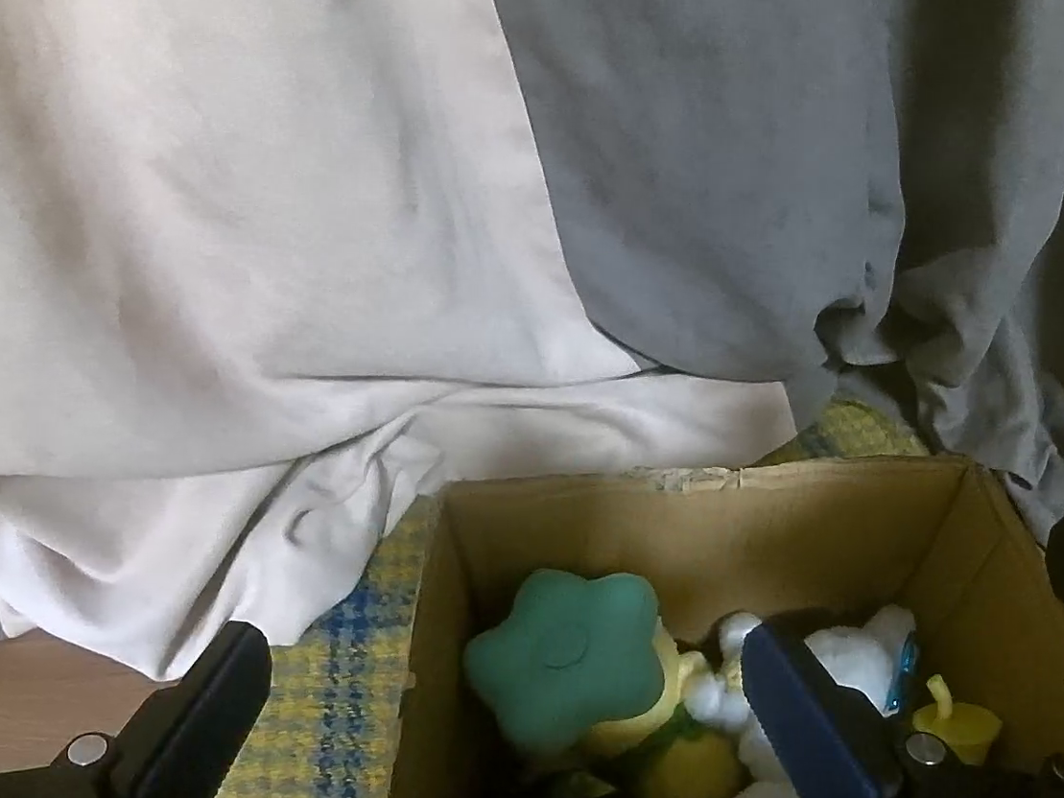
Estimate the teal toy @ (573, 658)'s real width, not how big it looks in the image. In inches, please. 3.0 in
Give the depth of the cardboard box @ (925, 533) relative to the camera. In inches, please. 8.8 in
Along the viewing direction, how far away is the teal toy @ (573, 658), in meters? 0.208 m
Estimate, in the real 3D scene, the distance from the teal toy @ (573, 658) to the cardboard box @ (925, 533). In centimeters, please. 17.5 cm
